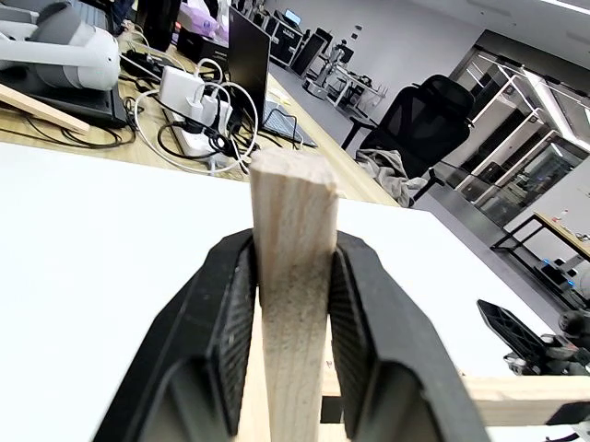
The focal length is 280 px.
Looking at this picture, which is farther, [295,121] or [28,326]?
[295,121]

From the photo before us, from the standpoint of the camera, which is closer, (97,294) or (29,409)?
(29,409)

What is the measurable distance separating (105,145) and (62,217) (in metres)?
0.181

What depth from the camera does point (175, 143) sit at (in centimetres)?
54.1

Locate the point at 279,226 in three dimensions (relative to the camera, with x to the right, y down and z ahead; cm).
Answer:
(-0.4, 0.0, 7.5)

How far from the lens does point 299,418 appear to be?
11.0 cm

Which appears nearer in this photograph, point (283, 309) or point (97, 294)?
point (283, 309)

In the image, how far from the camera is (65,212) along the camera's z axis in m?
0.315

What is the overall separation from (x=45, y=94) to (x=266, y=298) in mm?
540

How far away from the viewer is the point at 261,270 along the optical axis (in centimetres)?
8.2

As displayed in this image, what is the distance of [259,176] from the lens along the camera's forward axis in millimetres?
71

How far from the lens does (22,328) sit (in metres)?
0.221

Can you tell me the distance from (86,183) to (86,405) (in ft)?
0.870

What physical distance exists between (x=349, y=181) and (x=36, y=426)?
0.866m

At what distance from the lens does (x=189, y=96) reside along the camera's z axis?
0.553 m

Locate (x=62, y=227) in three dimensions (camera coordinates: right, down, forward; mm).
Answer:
(-246, 0, 299)

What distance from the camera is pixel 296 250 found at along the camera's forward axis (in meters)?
0.077

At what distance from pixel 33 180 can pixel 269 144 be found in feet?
1.875

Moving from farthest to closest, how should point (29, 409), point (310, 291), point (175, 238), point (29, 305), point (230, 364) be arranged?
point (175, 238) > point (29, 305) > point (29, 409) > point (310, 291) > point (230, 364)

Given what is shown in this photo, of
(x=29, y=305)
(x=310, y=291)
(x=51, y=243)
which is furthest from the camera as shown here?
(x=51, y=243)

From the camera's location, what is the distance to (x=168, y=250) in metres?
0.348

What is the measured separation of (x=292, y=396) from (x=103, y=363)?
209 millimetres

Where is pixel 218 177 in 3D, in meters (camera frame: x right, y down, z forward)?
(-0.144, -0.099, 0.545)
